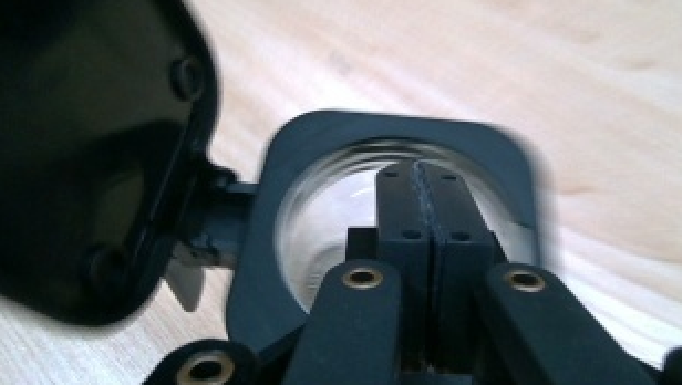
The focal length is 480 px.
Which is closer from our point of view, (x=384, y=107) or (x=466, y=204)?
(x=466, y=204)

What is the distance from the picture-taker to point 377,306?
0.068 meters

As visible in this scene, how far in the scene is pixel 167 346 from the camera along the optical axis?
0.185m

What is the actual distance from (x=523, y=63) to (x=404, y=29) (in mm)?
70

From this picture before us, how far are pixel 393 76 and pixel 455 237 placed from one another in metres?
0.186

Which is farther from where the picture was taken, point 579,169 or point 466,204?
point 579,169

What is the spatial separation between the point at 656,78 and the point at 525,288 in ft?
0.784

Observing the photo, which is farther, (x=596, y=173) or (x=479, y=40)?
(x=479, y=40)

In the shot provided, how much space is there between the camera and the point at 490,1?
0.934 ft

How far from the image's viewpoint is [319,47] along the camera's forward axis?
26.8cm

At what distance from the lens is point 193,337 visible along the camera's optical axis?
7.31 inches

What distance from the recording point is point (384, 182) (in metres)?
0.107

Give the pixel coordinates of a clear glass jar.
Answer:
[350, 211]

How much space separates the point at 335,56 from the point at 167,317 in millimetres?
157

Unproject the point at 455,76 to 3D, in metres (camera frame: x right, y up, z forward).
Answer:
(0.061, 0.062, 0.252)

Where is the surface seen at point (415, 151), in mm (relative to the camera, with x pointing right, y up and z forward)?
(21, 12, 135)

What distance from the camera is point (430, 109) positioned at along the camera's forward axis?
0.788 feet

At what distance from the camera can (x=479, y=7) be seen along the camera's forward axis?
0.925ft
